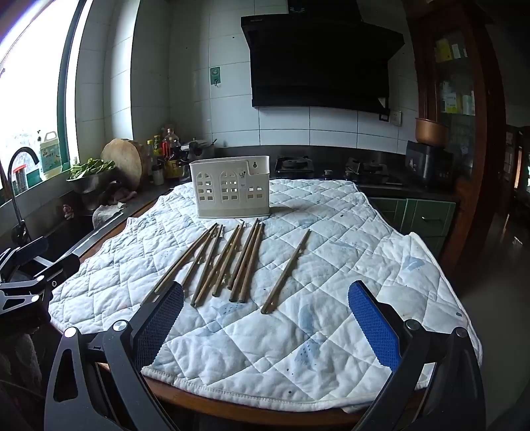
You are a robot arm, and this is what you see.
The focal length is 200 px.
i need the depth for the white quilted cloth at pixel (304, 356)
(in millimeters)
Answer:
Approximately 186 mm.
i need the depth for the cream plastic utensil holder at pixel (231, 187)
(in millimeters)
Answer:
Approximately 480 mm.
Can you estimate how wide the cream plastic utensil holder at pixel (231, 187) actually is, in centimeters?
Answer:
Approximately 18.5 cm.
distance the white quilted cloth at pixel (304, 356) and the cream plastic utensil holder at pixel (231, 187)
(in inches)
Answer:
Estimated: 15.6 in.
